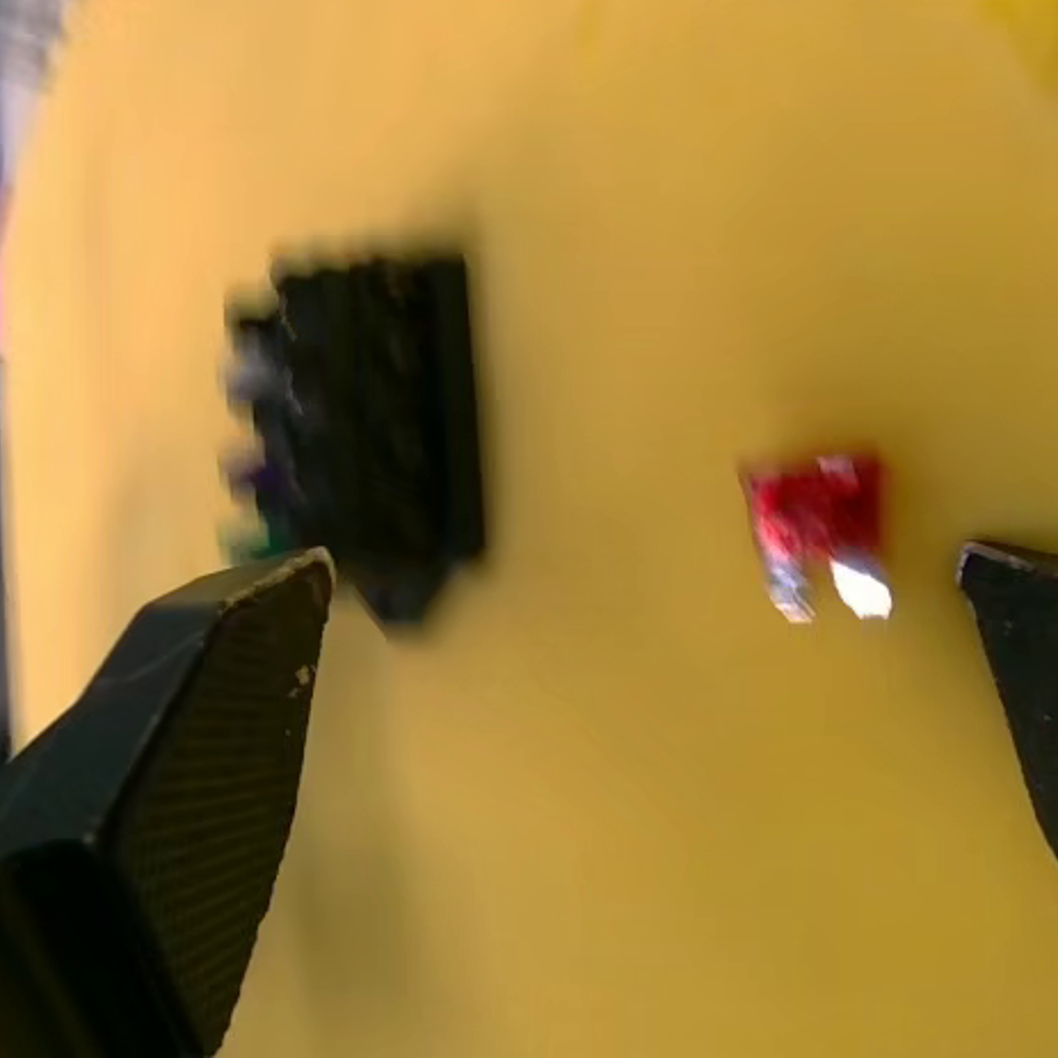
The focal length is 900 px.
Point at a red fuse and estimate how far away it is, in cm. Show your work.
Position in the image: (814, 510)
Opposite edges: (756, 543), (879, 535)
Apparent span = √((879 - 756)² + (543 - 535)²) = 123 px
Actual span ≈ 1.4 cm
Distance from the camera = focal length · actual span / apparent span = 900 · 1.4 / 123 = 10.2 cm
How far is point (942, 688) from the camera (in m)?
0.097
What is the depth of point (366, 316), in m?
0.160
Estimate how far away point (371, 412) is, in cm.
15.9
